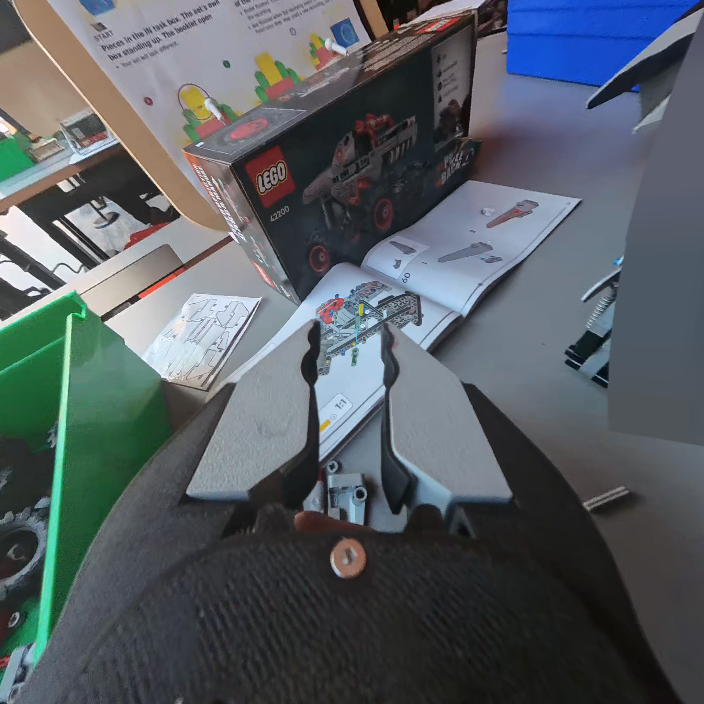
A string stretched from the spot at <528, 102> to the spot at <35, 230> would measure 352.6 centimeters.
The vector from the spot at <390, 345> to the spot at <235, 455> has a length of 6.6 centimeters.
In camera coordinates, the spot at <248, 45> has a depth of 29.6 centimeters.
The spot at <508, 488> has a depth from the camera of 6.4 centimeters.
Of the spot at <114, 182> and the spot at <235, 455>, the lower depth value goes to the spot at <235, 455>.
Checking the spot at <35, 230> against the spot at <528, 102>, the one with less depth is the spot at <528, 102>.
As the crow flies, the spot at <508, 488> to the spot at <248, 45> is 43.1 centimeters.
